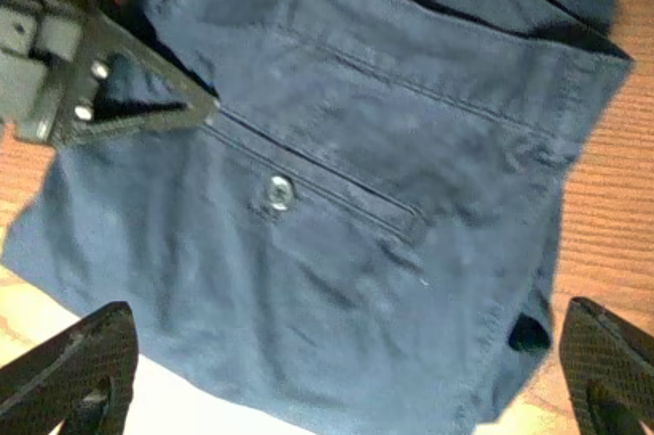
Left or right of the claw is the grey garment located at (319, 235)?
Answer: left
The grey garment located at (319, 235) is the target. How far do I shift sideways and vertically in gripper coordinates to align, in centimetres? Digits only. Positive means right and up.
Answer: (-1.4, -7.6)
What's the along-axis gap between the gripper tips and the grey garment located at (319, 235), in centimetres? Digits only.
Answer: 15.1
